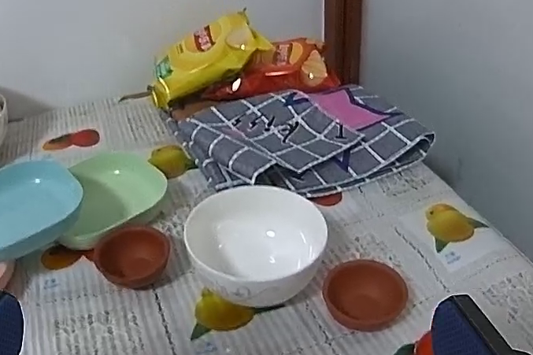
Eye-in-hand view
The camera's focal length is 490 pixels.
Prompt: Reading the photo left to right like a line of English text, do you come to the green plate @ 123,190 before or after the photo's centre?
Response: before

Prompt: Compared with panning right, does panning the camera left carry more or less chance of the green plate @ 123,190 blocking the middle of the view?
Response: more

